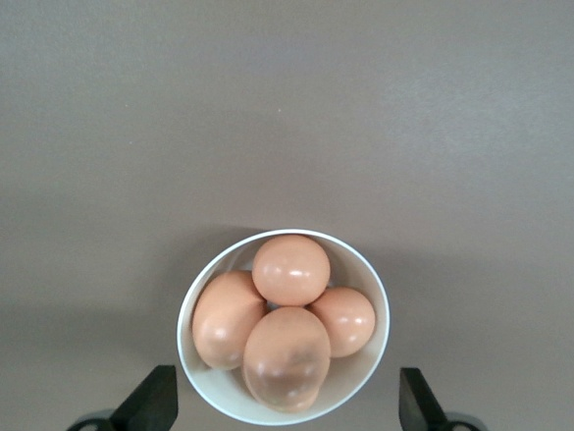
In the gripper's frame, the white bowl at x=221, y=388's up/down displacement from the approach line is 0.03 metres down.
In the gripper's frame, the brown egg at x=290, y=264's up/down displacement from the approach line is 0.04 metres up.
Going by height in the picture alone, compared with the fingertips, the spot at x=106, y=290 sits higher.
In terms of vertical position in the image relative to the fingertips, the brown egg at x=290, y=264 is further up.
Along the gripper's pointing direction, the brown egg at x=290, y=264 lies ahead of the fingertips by 0.04 metres.
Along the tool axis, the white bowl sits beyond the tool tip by 0.05 metres.
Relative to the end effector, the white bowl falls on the left.
